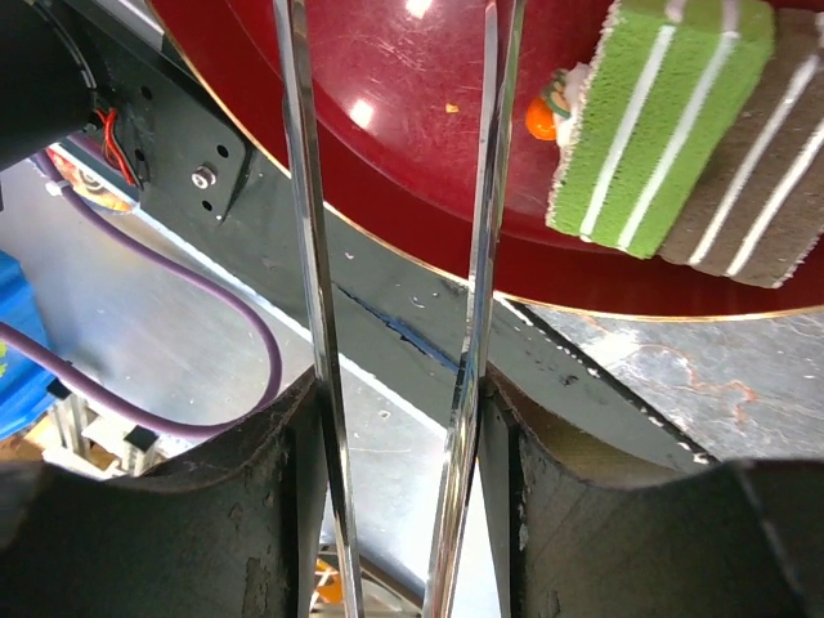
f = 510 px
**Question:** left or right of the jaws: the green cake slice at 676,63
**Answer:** Right, I think.

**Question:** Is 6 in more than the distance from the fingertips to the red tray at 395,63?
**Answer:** Yes

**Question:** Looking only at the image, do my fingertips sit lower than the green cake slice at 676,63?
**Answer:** Yes.

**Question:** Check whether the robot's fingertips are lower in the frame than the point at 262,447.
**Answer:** No.

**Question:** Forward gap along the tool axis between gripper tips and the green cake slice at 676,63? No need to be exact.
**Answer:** About 4 cm along the axis.

